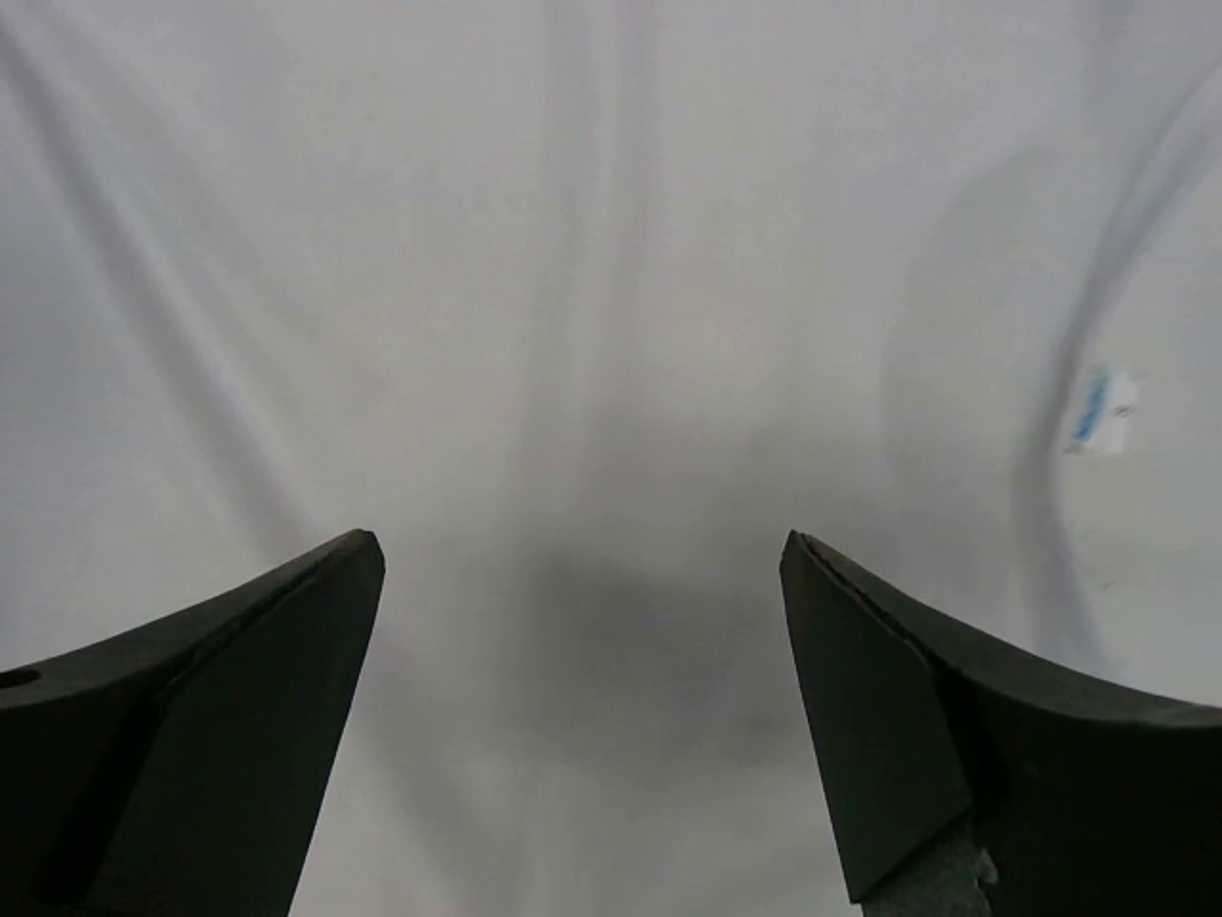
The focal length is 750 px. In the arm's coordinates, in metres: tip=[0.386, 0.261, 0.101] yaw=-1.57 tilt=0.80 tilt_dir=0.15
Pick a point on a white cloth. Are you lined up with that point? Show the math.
White cloth: pixel (583, 297)
Where the gripper would land if lowered vertically: (632, 498)
Gap right in the image ≈ -0.016 m
Gap up in the image ≈ 0.061 m
Image right, in the arm's axes = (cos(yaw), sin(yaw)) = (cos(-1.57), sin(-1.57)) = (0.001, -1.000)
Image up, in the arm's axes = (-sin(yaw), cos(yaw)) = (1.000, 0.001)
Move = gap right × image right + gap up × image up = -0.016 × (0.001, -1.000) + 0.061 × (1.000, 0.001) = (0.061, 0.016) m
Target = tip + move = (0.386, 0.261) + (0.061, 0.016) = (0.447, 0.277) m
Length of the move = √(0.061² + 0.016²) = 0.063 m
Lined up (within 0.02 m)? 0.063 ≥ 0.02, so no
